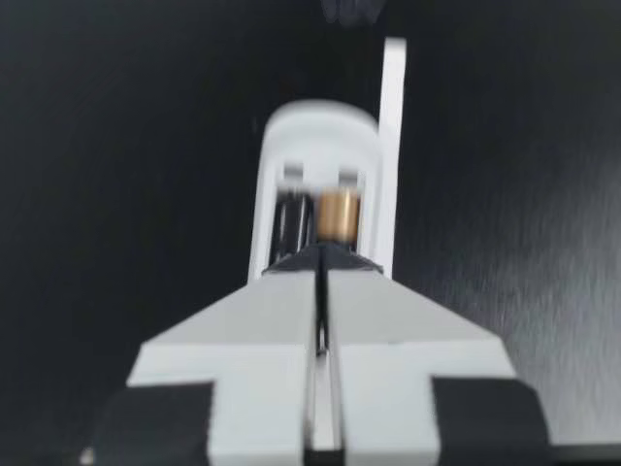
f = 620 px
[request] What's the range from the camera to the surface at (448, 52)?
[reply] 10 inches
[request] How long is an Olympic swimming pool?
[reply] 50 metres
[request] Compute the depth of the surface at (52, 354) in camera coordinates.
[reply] 9 inches
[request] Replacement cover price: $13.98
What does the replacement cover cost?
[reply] The replacement cover costs $13.98.
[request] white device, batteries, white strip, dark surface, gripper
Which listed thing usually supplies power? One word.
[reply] Batteries
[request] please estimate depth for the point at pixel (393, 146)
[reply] 10 inches
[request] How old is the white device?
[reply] I can't tell its age from the photo.
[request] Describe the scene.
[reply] A white gripper reaches over a dark surface toward a white, rounded device with an open compartment. Two batteries, or things that look like them, sit side by side inside it. A thin white piece lies along its right side.
